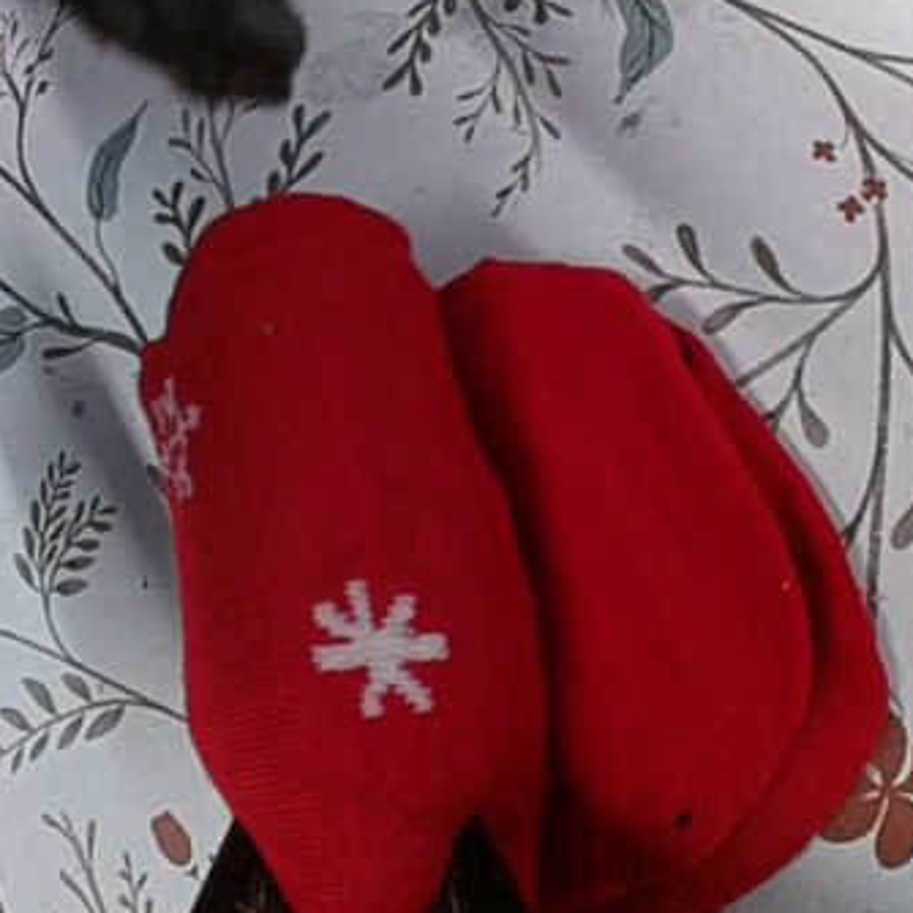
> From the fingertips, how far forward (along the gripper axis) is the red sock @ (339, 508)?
Around 8 millimeters to go.
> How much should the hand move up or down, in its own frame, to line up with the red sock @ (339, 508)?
It's 41 millimeters up in the gripper's frame.
